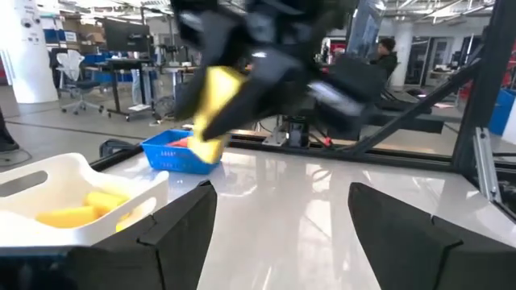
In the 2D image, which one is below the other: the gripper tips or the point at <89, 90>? The gripper tips appear below the point at <89, 90> in the 2D image.
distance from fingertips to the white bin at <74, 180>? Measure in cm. The fingertips are 41.0 centimetres from the white bin at <74, 180>.
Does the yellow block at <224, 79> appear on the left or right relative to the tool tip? For the yellow block at <224, 79>, it's left.
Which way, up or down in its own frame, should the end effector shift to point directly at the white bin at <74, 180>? To aim directly at the white bin at <74, 180>, the end effector must shift, in its own frame, down.
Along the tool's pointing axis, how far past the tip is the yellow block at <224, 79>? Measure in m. The yellow block at <224, 79>: 0.091 metres.
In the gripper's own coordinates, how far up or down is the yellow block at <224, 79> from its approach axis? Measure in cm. The TCP, moving up or down in the tool frame to center on the yellow block at <224, 79>, needs to go 3.8 centimetres up.
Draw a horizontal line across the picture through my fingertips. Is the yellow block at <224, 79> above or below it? The yellow block at <224, 79> appears above the fingertips in the picture.
